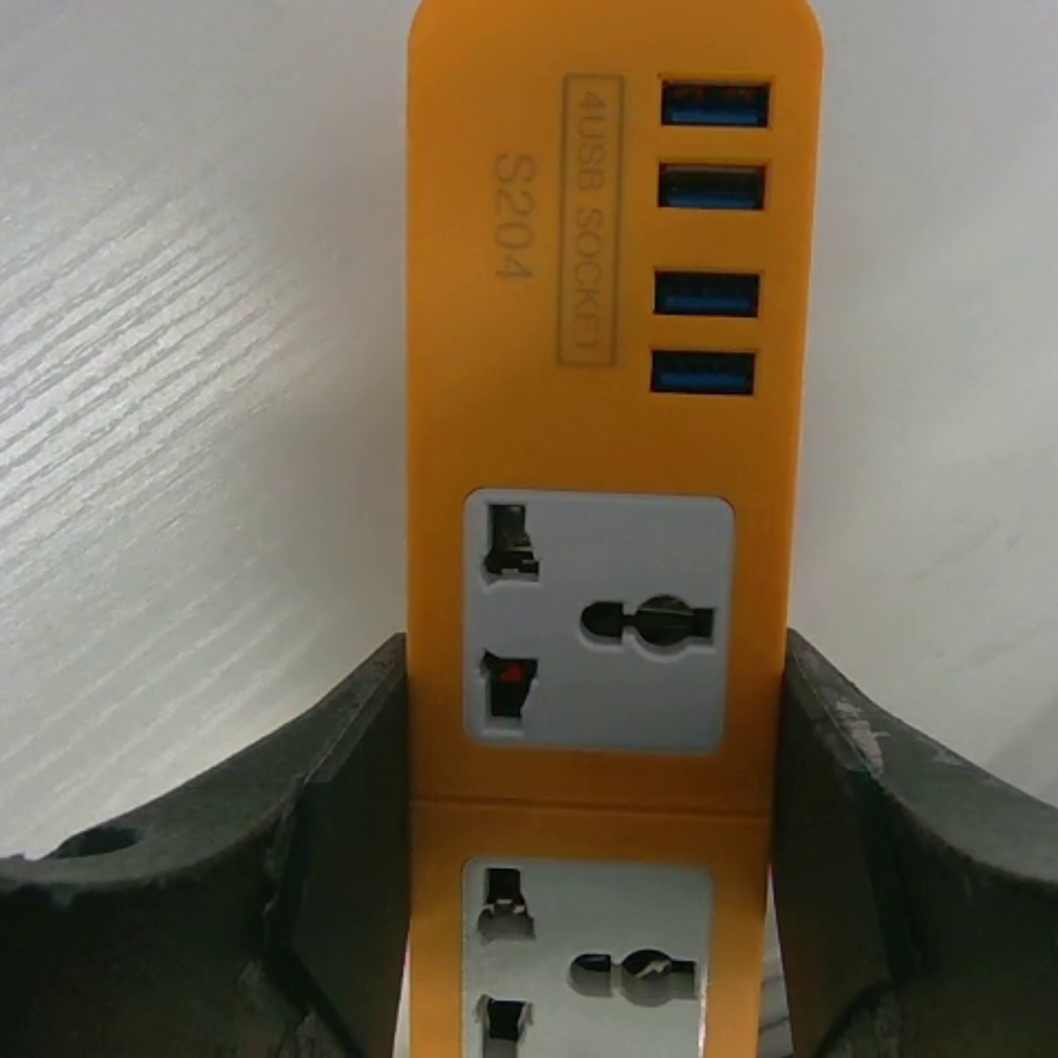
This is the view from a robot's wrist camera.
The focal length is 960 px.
### Looking at the socket @ (596, 616), how wide is it?
0.033 m

